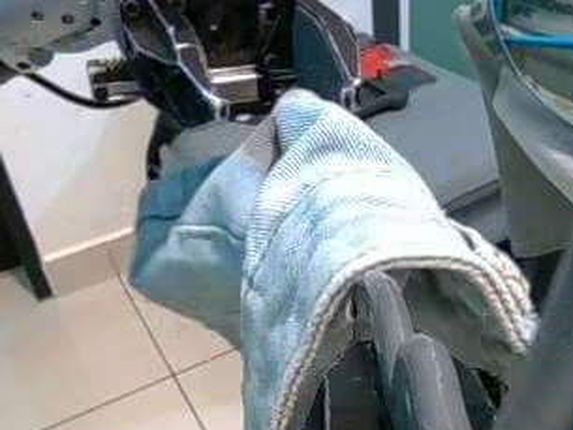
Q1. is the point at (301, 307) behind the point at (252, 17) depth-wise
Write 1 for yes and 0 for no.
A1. 0

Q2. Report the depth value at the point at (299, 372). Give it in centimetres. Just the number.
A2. 10.1

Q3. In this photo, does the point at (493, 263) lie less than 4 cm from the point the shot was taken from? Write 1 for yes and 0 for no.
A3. 0

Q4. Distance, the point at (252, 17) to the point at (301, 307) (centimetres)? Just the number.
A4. 17.5

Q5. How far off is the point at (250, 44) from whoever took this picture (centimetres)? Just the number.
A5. 26.8

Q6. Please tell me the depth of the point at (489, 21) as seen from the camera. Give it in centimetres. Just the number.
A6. 61.0

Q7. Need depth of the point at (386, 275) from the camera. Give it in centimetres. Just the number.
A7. 9.9

